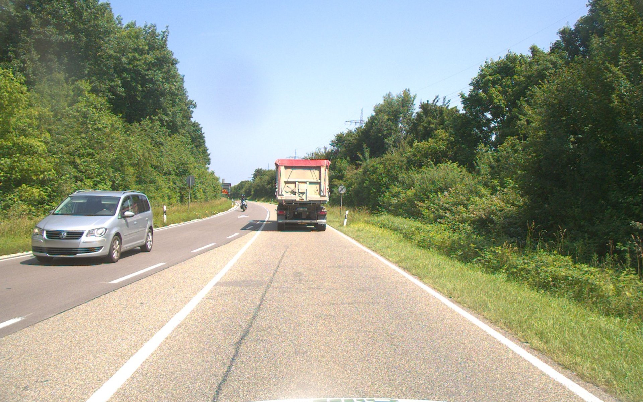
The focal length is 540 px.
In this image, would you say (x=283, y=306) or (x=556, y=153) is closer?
(x=283, y=306)

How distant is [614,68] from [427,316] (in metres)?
8.14

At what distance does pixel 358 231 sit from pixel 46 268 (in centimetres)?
1533

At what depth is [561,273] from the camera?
31.1 feet

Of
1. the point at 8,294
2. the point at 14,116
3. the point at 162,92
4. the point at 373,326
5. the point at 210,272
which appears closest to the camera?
the point at 373,326

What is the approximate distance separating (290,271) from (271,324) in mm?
4907

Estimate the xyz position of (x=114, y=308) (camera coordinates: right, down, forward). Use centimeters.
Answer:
(-299, 149, 761)

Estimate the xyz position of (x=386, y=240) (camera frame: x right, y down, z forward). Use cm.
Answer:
(221, 150, 1998)

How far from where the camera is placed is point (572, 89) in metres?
15.1

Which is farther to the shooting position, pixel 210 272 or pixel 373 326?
pixel 210 272

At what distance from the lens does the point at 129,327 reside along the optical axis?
6576 millimetres

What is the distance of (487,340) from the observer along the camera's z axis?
6198mm

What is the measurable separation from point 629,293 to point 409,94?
7024 centimetres

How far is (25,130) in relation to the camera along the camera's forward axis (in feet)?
77.9

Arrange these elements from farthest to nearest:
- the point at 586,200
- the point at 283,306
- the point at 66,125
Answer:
1. the point at 66,125
2. the point at 586,200
3. the point at 283,306

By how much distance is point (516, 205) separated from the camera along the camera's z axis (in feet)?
67.3

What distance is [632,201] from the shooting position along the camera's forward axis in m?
12.9

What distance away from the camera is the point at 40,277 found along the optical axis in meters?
10.6

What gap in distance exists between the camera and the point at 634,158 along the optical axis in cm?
1356

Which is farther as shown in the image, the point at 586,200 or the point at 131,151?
the point at 131,151

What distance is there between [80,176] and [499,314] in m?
25.1

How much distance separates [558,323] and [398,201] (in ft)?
100

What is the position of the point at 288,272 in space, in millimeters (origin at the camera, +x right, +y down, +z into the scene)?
(-828, 1542, 11752)
